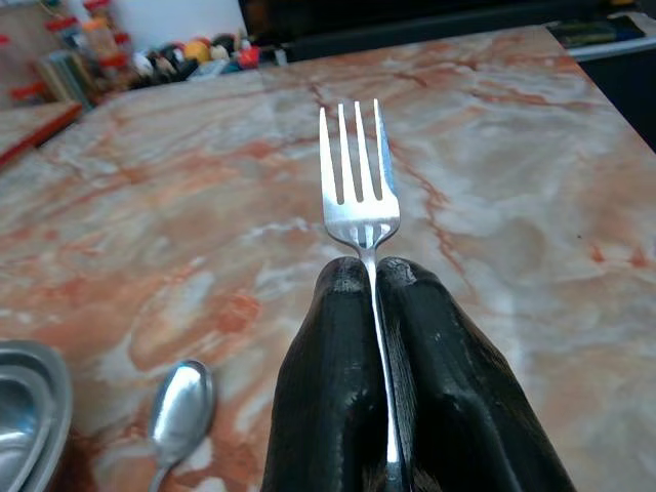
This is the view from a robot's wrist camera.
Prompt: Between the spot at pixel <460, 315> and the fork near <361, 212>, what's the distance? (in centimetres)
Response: 5.9 cm.

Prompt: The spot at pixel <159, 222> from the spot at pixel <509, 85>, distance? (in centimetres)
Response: 47.1 cm.

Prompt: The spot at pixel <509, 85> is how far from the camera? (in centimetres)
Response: 53.6 cm.

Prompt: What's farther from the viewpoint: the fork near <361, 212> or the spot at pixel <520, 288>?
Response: The spot at pixel <520, 288>.

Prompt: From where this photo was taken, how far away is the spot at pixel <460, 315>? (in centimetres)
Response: 7.1 cm.

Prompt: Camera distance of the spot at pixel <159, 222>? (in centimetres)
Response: 45.0 cm.

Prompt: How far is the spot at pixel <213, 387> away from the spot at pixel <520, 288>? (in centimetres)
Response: 21.4 cm.

